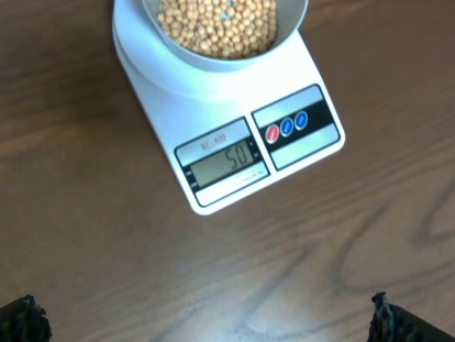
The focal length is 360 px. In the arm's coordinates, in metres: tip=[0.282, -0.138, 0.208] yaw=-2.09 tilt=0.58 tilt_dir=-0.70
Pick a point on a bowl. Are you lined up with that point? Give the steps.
Bowl: pixel (200, 64)
Where the gripper would land: (182, 264)
Offset right in the image ≈ 0.008 m
Offset up in the image ≈ 0.146 m
Image right, in the arm's axes = (cos(yaw), sin(yaw)) = (cos(-2.09), sin(-2.09)) = (-0.496, -0.868)
Image up, in the arm's axes = (-sin(yaw), cos(yaw)) = (0.868, -0.496)
Move = offset right × image right + offset up × image up = 0.008 × (-0.496, -0.868) + 0.146 × (0.868, -0.496) = (0.123, -0.079) m
Target = tip + move = (0.282, -0.138) + (0.123, -0.079) = (0.405, -0.217) m
Distance to move = √(0.123² + (-0.079)²) = 0.146 m
Lined up (within 0.02 m)? 0.146 ≥ 0.02, so no
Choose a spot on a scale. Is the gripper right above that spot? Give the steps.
Scale: pixel (246, 124)
Where the gripper would land: (182, 264)
Offset right in the image ≈ 0.052 m
Offset up in the image ≈ 0.118 m
Image right, in the arm's axes = (cos(yaw), sin(yaw)) = (cos(-2.09), sin(-2.09)) = (-0.496, -0.868)
Image up, in the arm's axes = (-sin(yaw), cos(yaw)) = (0.868, -0.496)
Move = offset right × image right + offset up × image up = 0.052 × (-0.496, -0.868) + 0.118 × (0.868, -0.496) = (0.077, -0.104) m
Target = tip + move = (0.282, -0.138) + (0.077, -0.104) = (0.359, -0.242) m
Distance to move = √(0.077² + (-0.104)²) = 0.129 m
Lined up (within 0.02 m)? 0.129 ≥ 0.02, so no
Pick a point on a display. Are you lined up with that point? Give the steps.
Display: pixel (232, 158)
Where the gripper would land: (182, 264)
Offset right in the image ≈ 0.040 m
Offset up in the image ≈ 0.090 m
Image right, in the arm's axes = (cos(yaw), sin(yaw)) = (cos(-2.09), sin(-2.09)) = (-0.496, -0.868)
Image up, in the arm's axes = (-sin(yaw), cos(yaw)) = (0.868, -0.496)
Move = offset right × image right + offset up × image up = 0.040 × (-0.496, -0.868) + 0.090 × (0.868, -0.496) = (0.058, -0.079) m
Target = tip + move = (0.282, -0.138) + (0.058, -0.079) = (0.340, -0.217) m
Distance to move = √(0.058² + (-0.079)²) = 0.098 m
Lined up (within 0.02 m)? 0.098 ≥ 0.02, so no
